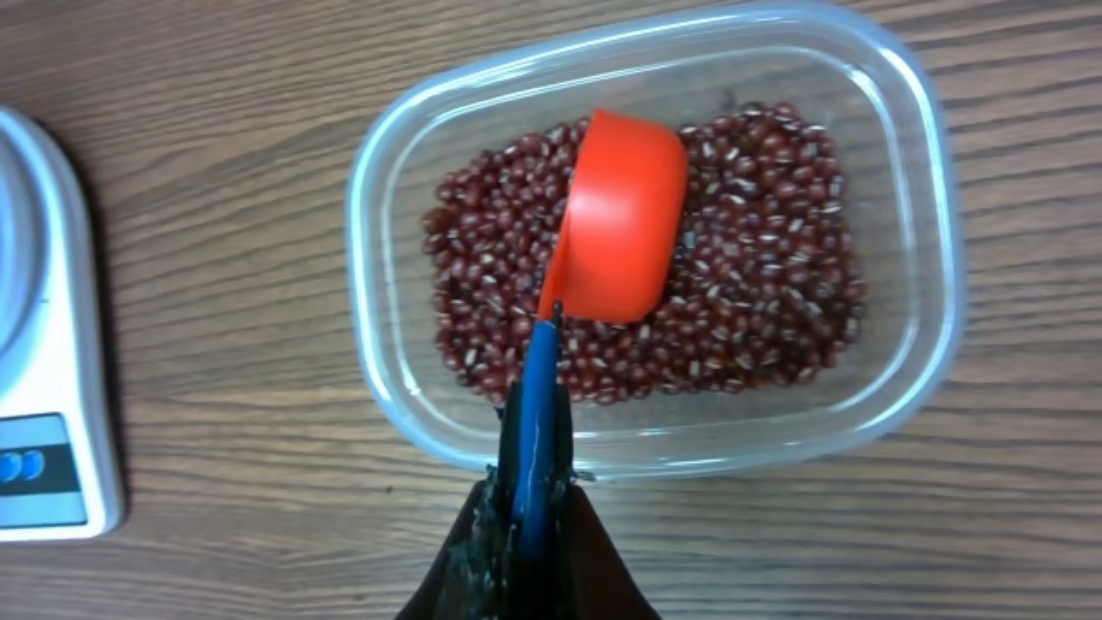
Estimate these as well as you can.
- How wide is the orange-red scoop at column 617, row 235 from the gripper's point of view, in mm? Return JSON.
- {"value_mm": 32}
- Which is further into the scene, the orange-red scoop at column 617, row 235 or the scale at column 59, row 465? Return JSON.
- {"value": "scale"}
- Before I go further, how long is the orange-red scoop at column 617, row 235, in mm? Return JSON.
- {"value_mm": 60}
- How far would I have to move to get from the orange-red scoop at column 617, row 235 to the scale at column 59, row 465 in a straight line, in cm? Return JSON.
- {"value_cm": 28.7}
